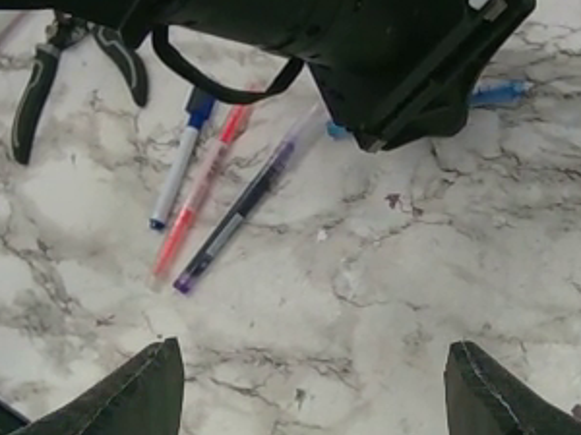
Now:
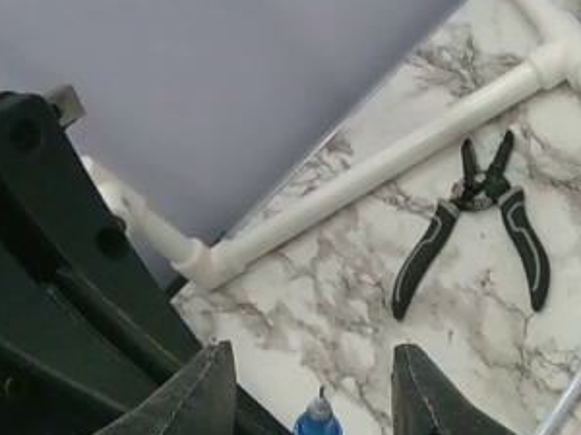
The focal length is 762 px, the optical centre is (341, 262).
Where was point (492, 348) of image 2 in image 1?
[112, 153]
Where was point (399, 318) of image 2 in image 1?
[25, 162]
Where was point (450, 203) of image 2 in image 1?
[48, 45]
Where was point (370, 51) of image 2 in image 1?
out of view
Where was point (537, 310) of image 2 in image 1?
[142, 106]
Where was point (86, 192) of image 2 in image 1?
moved
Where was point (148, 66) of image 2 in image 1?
out of view
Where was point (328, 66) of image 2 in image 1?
out of view
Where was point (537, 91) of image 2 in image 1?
out of view
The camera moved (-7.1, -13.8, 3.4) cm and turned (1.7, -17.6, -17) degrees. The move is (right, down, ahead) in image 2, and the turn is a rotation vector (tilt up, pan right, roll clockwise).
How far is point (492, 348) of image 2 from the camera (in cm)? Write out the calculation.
Match in image 1: (112, 153)
Lens distortion: small
With the camera's turn undone = (112, 153) rotated by (-1.7, 17.6, 17) degrees = (386, 154)
Disparity in y = 154 - 348 = -194 px
Pixels from centre = 154 - 262 = -108 px
Depth = (focal length * move down - pixels from centre * move ahead) / disparity = (762 * (-13.8) - (-108) * 3.4) / (-194) = (-10515.6 - (-367.2)) / (-194) = -10148.4 / (-194) = 52.3 cm
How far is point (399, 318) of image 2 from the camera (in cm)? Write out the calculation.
Match in image 1: (25, 162)
Lens distortion: small
With the camera's turn undone = (25, 162) rotated by (-1.7, 17.6, 17) degrees = (309, 142)
Disparity in y = 142 - 318 = -176 px
Pixels from centre = 142 - 262 = -120 px
Depth = (focal length * move down - pixels from centre * move ahead) / disparity = (762 * (-13.8) - (-120) * 3.4) / (-176) = (-10515.6 - (-408)) / (-176) = -10107.6 / (-176) = 57.4 cm
